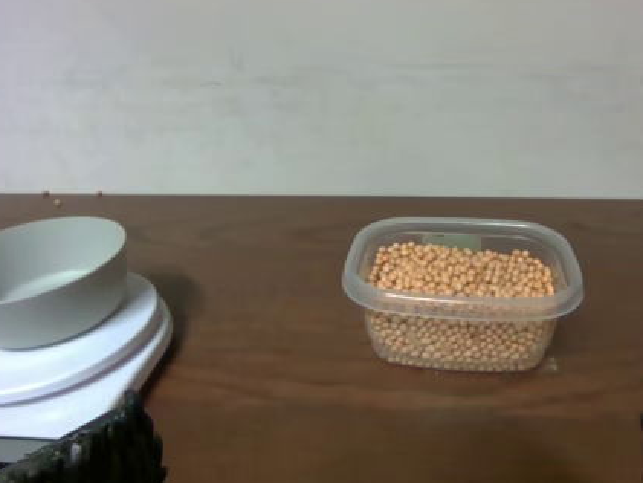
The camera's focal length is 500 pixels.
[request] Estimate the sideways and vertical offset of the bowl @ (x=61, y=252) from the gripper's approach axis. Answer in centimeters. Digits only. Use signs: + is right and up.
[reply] (-26.2, -8.3)
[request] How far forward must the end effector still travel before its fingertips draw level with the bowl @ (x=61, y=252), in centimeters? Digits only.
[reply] 28.3
